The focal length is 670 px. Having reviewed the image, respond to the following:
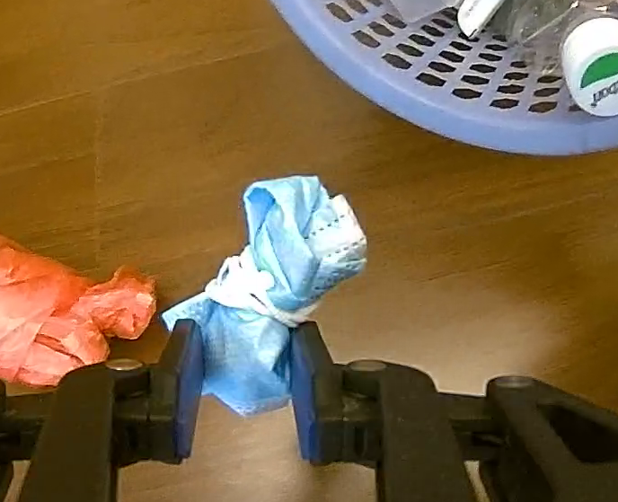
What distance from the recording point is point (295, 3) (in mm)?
256

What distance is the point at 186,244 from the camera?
12.82 inches

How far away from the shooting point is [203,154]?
0.35 meters

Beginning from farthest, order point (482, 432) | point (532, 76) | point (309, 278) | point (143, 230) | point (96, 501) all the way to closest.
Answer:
1. point (143, 230)
2. point (532, 76)
3. point (309, 278)
4. point (482, 432)
5. point (96, 501)

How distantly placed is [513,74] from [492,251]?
0.269ft

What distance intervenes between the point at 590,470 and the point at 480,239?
0.803ft

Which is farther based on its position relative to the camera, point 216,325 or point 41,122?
point 41,122

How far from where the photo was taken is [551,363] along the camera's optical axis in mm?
282

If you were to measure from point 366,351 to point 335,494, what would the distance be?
0.06 metres

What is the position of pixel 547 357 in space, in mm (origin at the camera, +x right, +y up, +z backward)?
(105, -48, -283)

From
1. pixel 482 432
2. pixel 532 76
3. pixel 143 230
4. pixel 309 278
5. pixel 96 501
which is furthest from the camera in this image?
pixel 143 230

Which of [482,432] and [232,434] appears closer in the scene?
[482,432]

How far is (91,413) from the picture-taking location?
0.09m

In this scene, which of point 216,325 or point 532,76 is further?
point 532,76

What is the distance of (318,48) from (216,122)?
10.9cm

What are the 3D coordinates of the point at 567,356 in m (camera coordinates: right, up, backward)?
(0.114, -0.048, -0.282)

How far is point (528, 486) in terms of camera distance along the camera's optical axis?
0.261 feet

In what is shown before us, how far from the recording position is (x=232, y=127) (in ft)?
1.16

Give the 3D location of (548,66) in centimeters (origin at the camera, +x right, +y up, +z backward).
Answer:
(10.4, 7.7, -26.9)

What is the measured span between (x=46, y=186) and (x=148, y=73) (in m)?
0.09

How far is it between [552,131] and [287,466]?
0.564 feet

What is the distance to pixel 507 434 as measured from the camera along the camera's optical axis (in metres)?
0.09

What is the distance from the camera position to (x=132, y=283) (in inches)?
11.32
